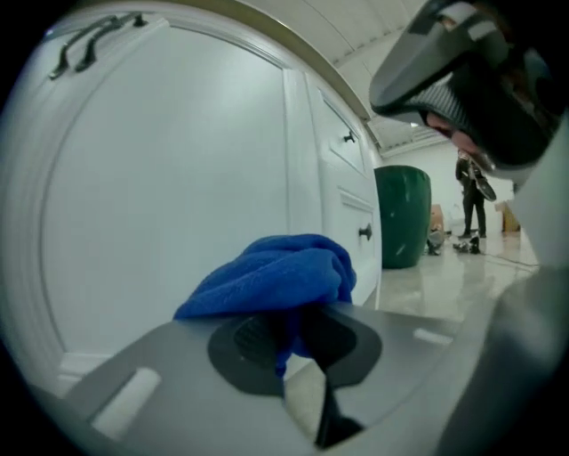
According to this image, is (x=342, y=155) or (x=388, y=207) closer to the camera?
(x=342, y=155)

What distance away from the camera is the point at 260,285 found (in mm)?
70

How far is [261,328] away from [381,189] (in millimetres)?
867

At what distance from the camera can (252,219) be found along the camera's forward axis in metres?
0.103

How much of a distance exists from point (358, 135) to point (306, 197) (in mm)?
354

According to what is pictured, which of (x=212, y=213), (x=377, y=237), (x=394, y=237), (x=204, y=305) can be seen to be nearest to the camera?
(x=204, y=305)

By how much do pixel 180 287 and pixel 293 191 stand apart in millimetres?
122

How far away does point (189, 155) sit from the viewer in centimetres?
7.3

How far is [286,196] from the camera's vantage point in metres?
0.127

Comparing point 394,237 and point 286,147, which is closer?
point 286,147

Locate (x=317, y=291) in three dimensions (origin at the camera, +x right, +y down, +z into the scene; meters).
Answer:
(0.019, 0.040, 0.077)

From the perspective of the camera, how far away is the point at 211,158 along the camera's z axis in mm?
83

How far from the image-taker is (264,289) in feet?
0.230

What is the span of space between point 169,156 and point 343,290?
0.518 ft

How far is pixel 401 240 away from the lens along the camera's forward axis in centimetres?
68.1

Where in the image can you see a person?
(471, 200)

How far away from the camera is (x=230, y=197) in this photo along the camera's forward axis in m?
0.092

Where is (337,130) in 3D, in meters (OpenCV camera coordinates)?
(0.104, -0.200, 0.231)

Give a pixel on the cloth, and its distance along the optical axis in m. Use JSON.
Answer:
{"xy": [276, 277], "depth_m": 0.073}
